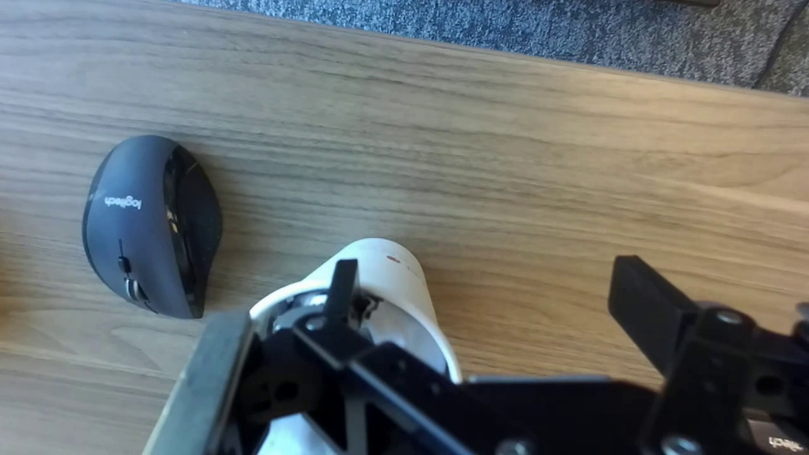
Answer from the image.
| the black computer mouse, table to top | 4.3 cm. |
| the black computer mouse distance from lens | 23.6 cm. |
